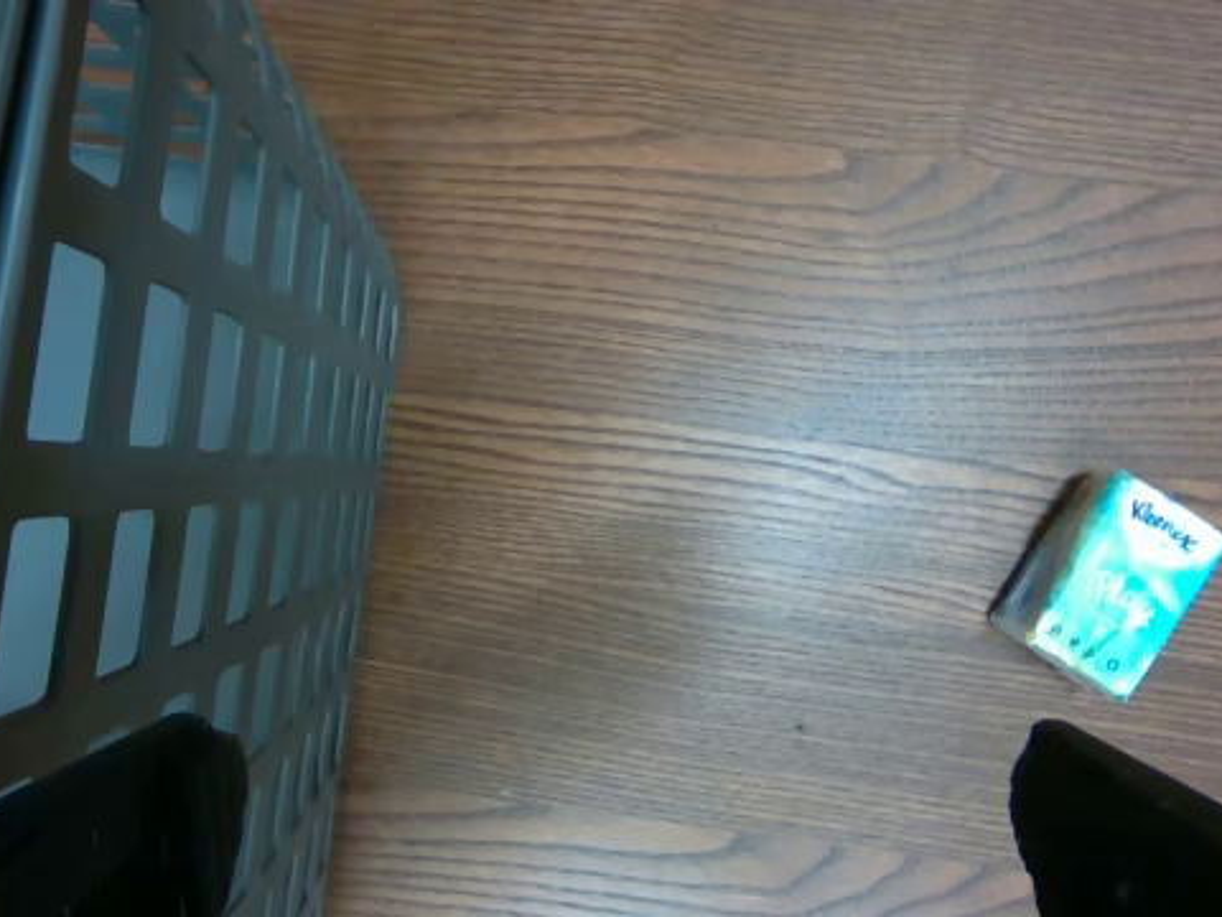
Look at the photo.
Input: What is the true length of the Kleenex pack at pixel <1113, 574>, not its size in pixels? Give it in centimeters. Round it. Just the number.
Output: 8
